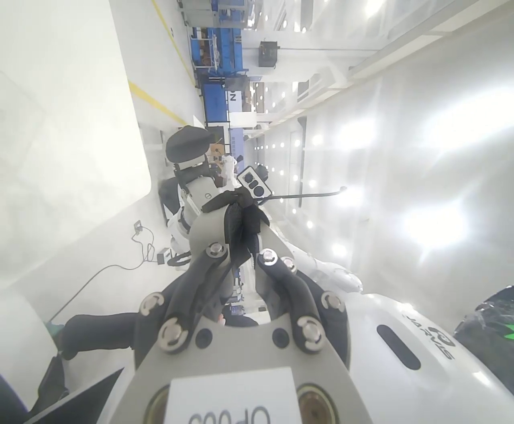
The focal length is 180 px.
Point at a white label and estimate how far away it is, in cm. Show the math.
Location: (263, 396)
Edges: (169, 395), (296, 395)
Apparent size = 296 - 169 = 127 px
Actual size ~ 3.3 cm
Depth = focal length * actual size / apparent size = 180 * 3.3 / 127 = 4.7 cm
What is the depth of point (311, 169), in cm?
597.9
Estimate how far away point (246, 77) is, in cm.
523.5
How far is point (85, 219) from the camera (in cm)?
33.1
